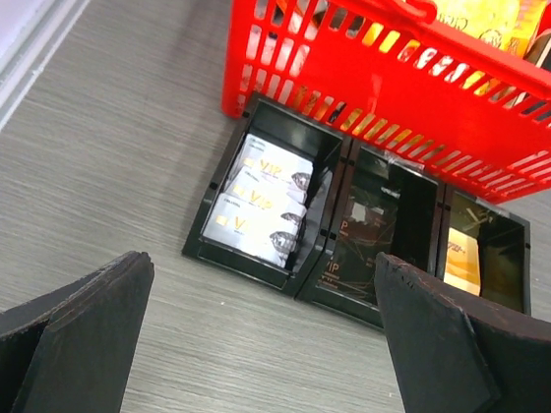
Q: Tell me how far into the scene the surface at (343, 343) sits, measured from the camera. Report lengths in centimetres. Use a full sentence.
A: The depth of the surface at (343, 343) is 41.0 centimetres.
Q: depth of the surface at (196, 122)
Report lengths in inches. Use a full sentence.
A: From the lens, the surface at (196, 122) is about 18.1 inches away.
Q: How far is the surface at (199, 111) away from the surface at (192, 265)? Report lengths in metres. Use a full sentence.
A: The surface at (199, 111) and the surface at (192, 265) sit about 0.189 metres from each other.
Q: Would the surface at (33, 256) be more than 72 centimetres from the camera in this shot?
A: Nope
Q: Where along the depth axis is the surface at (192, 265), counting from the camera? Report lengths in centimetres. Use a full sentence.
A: The estimated depth of the surface at (192, 265) from the camera is 39.3 centimetres.
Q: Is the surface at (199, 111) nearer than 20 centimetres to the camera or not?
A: Nope
